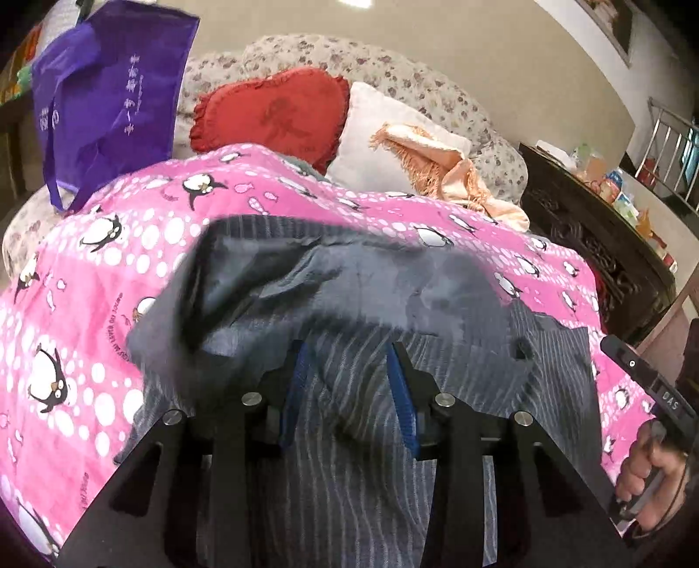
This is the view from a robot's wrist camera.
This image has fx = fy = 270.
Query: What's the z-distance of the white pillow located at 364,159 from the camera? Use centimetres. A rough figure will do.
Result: From where the picture was taken, the white pillow located at 364,159 is about 63 centimetres away.
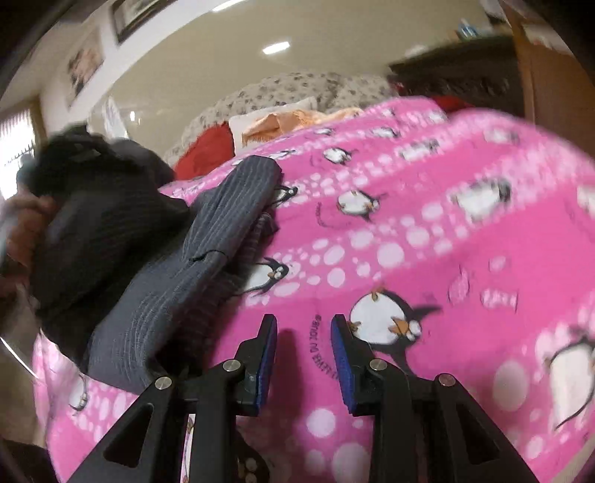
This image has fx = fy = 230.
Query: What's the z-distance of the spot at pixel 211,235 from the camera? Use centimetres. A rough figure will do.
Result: From where the picture was taken, the spot at pixel 211,235 is about 16 centimetres away.
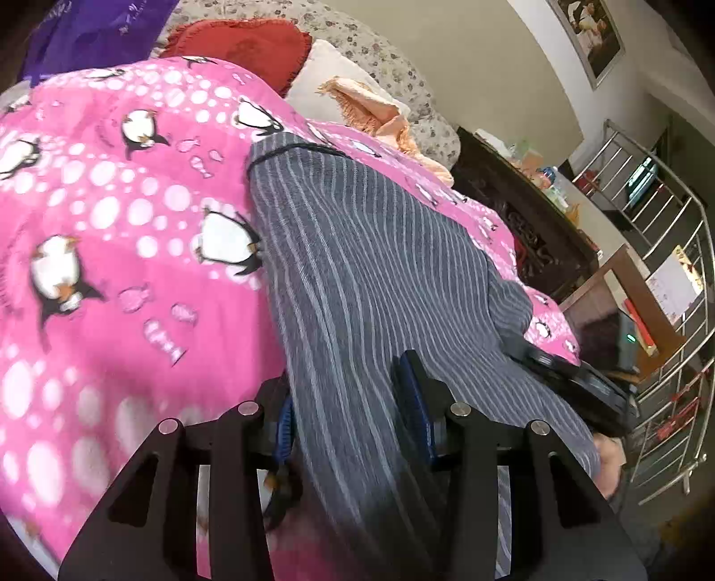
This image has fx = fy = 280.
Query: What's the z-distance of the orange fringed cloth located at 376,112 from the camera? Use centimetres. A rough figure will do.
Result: From where the picture was taken, the orange fringed cloth located at 376,112 is about 63 centimetres away.
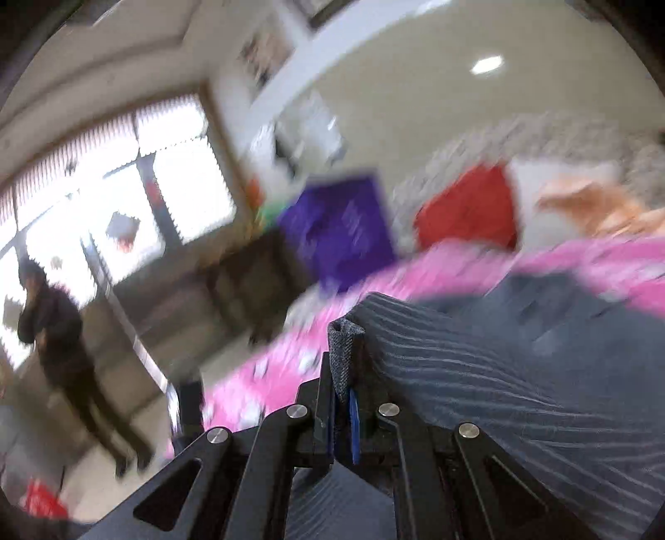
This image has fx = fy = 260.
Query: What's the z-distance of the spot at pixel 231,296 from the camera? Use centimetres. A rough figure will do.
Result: From where the picture was taken, the spot at pixel 231,296 is about 196 centimetres away.
